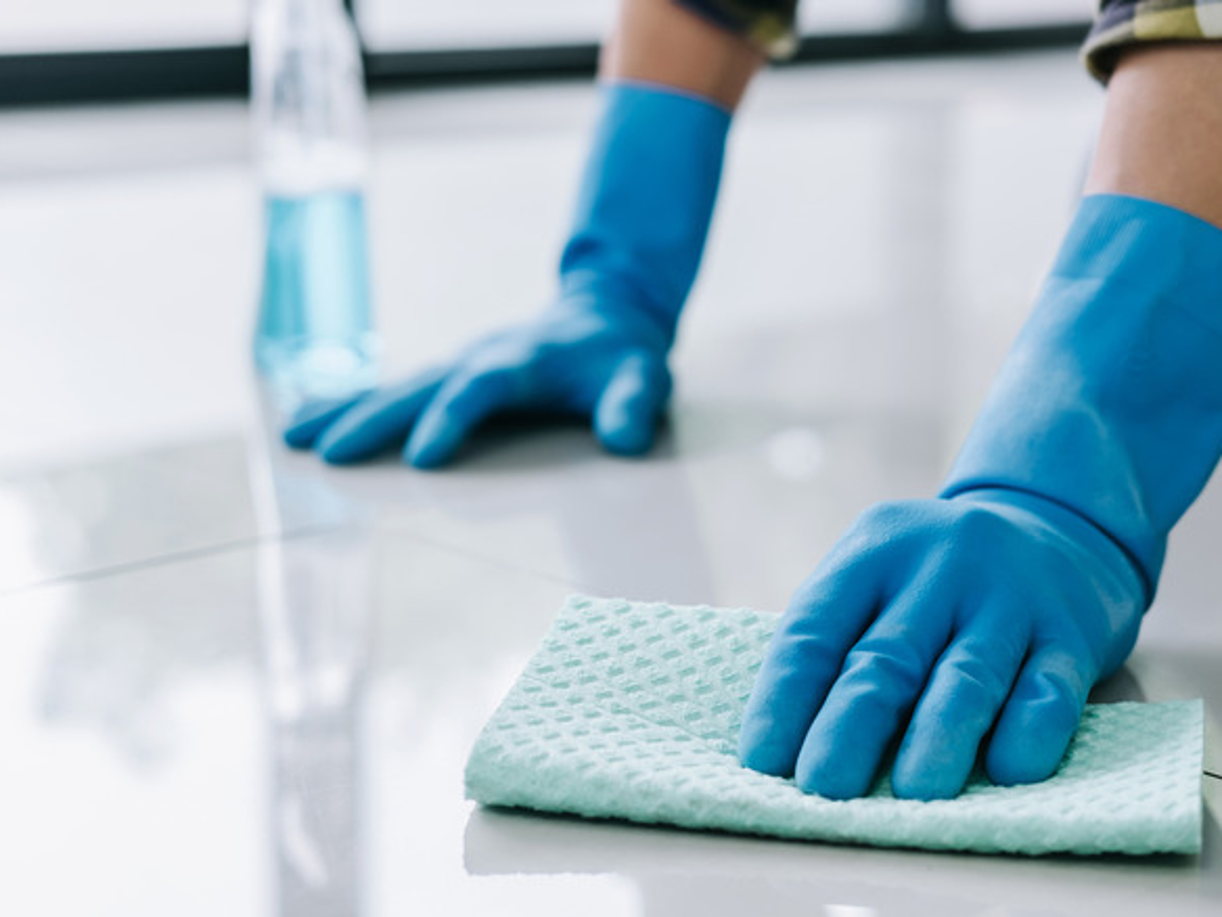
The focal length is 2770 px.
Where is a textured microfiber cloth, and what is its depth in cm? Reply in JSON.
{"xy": [685, 767], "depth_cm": 103.8}
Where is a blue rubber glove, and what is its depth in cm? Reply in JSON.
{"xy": [1026, 526], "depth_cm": 111.0}
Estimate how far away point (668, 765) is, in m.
1.038
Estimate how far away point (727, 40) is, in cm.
162.8
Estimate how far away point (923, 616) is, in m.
1.071
